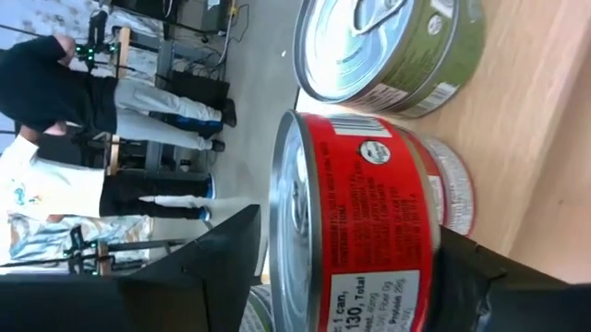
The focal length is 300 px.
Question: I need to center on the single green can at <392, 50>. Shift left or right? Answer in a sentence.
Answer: With respect to the fingers, the single green can at <392, 50> is located on the right.

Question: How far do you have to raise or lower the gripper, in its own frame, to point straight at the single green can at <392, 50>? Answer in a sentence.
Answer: In the tool frame, the vertical correction needed to align with the single green can at <392, 50> is 59 millimeters up.

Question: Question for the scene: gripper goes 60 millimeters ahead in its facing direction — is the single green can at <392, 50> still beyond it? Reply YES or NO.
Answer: NO

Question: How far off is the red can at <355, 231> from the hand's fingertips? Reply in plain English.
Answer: Straight-line range from the fingertips to the red can at <355, 231>: 33 millimeters.

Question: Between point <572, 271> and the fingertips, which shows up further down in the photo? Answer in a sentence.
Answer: Point <572, 271> is further down in the photo.

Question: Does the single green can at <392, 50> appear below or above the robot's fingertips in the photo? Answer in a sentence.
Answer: The single green can at <392, 50> appears above the robot's fingertips in the photo.

